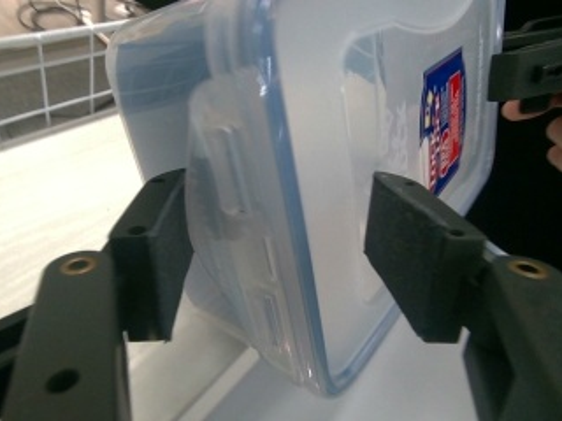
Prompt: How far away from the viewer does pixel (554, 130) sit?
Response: 26.6 cm

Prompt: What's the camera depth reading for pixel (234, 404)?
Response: 32.8 cm

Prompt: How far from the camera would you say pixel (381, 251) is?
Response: 10.3 cm

